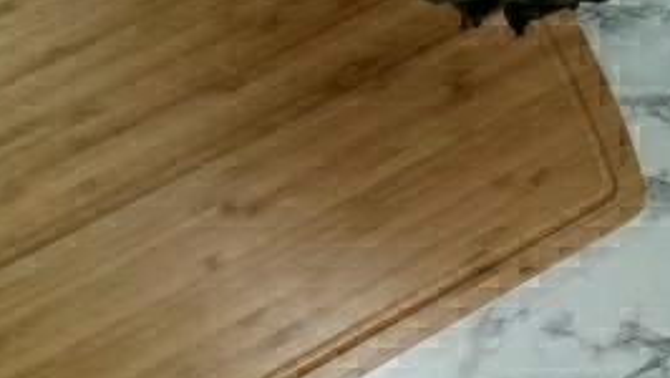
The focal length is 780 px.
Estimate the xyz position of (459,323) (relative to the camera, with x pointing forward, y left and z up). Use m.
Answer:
(0.426, -0.068, -0.074)

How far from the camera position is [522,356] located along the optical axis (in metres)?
0.425

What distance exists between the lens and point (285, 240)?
0.411 m

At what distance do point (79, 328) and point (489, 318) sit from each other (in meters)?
0.216

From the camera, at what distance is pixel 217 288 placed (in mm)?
408

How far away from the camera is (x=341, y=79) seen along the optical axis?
424 millimetres

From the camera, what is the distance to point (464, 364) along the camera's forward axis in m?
0.423

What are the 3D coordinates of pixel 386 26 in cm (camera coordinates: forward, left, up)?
(42.9, -2.9, 9.1)

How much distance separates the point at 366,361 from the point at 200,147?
0.143 metres

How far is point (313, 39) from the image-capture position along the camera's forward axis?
42.7cm

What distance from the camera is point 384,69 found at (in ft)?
1.395

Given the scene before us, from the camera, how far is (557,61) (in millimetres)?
430

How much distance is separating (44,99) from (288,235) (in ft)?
0.491

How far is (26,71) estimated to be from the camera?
0.422 metres

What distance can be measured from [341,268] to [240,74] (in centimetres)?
11.8

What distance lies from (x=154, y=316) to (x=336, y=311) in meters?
0.093

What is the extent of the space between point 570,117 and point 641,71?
62 millimetres

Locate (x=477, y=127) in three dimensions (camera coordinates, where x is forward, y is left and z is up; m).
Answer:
(0.423, -0.078, 0.034)
